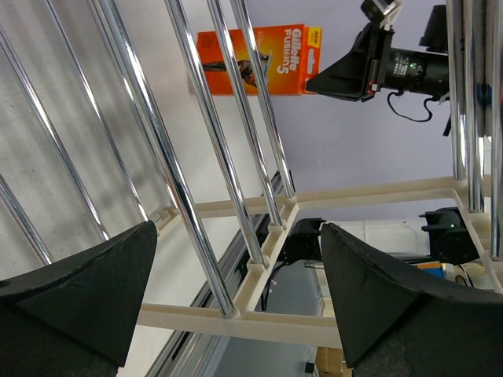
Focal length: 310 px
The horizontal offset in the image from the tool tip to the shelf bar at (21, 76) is 21 centimetres to the left.
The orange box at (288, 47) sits 38 centimetres from the gripper's fingertips.
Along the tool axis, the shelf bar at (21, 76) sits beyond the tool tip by 17 centimetres.
